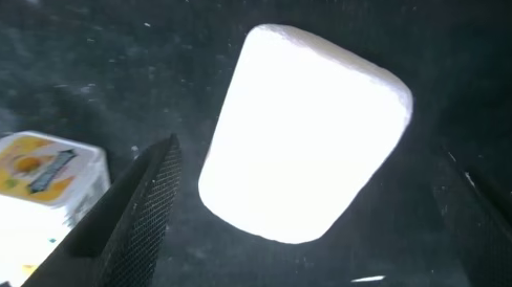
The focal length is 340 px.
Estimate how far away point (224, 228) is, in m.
0.187
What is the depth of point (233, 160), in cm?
13.2
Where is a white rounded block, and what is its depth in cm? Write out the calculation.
Position in the image: (303, 135)
Opposite edges: (221, 112), (379, 167)
Apparent span = √((379 - 221)² + (167 - 112)²) = 167 px
True span ≈ 6.0 cm
Depth = focal length · true span / apparent span = 340 · 6.0 / 167 = 12.2 cm
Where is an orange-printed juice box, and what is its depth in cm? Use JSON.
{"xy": [32, 188], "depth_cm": 13.6}
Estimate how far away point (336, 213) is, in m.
0.141
